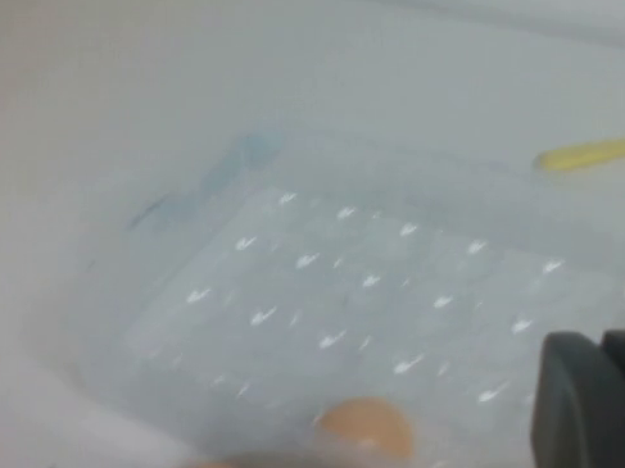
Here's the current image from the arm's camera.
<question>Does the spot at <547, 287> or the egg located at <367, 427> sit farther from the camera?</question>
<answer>The spot at <547, 287></answer>
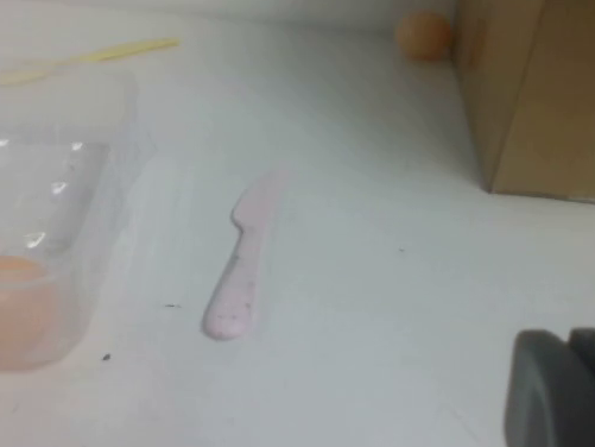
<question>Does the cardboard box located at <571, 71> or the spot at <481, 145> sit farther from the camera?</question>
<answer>The spot at <481, 145></answer>
